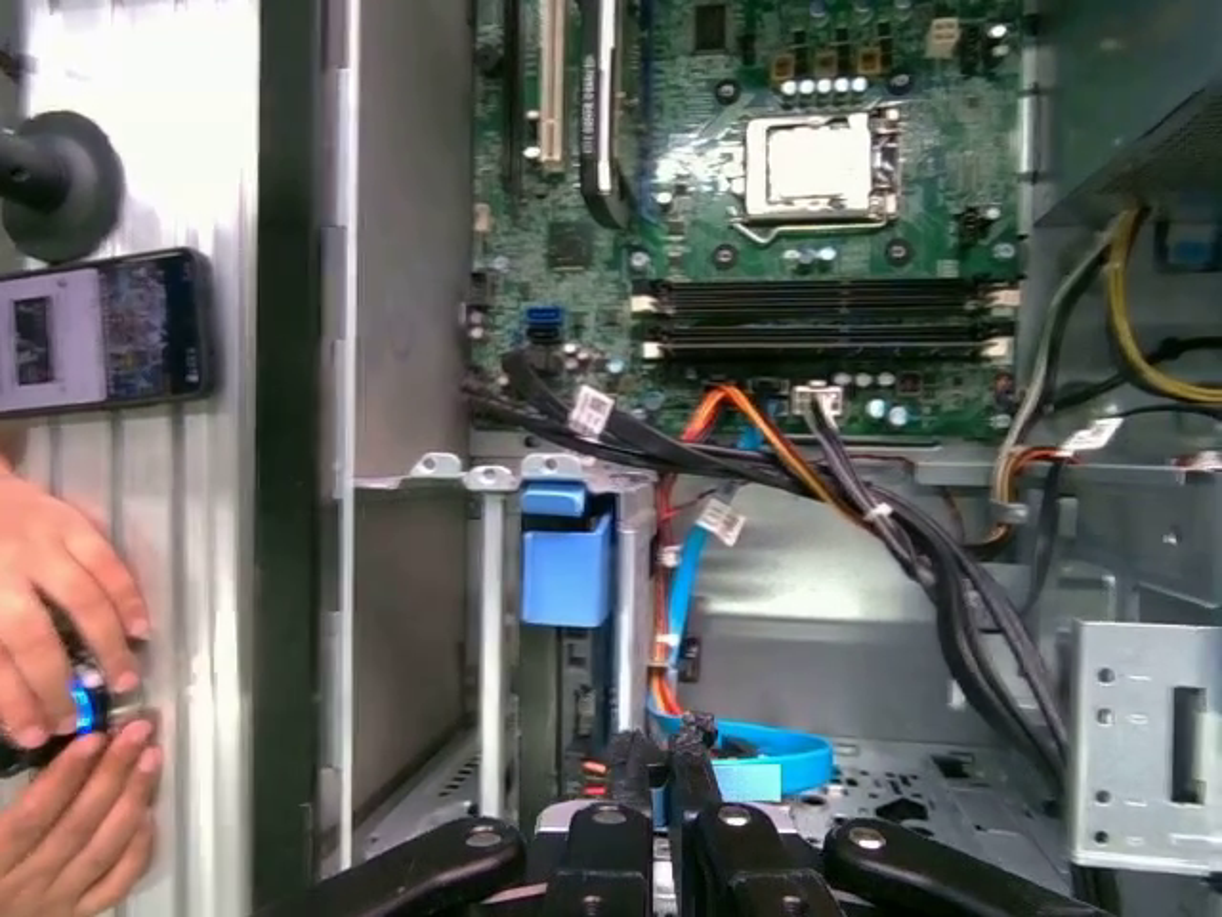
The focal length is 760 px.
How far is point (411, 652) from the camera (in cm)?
30.5
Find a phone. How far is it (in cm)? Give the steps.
Position in the image: (105, 331)
Edge pixels: (94, 259), (111, 404)
Apparent size = sqrt((111 - 94)^2 + (404 - 259)^2) = 146 px
True size ≈ 7.9 cm
Depth = focal length * true size / apparent size = 760 * 7.9 / 146 = 41.1 cm
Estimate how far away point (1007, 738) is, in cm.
22.5
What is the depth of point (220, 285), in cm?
40.3
